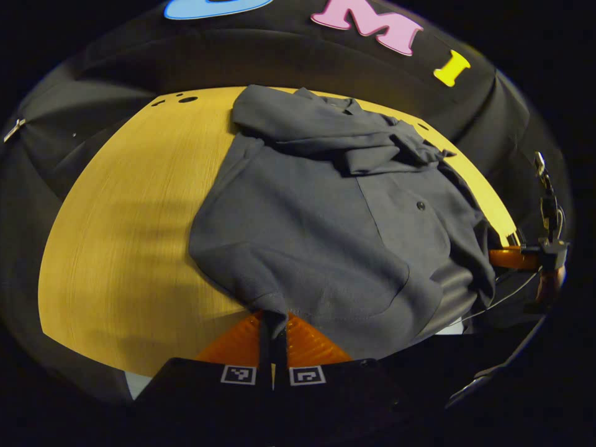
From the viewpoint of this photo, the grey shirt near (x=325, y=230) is 19.0 cm away.
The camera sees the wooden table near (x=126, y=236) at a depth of 15.0 cm.
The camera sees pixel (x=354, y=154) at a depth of 24.4 cm.
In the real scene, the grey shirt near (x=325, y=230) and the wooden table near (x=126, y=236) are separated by 20.8 cm, point to point.
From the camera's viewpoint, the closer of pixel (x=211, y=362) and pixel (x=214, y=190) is pixel (x=211, y=362).
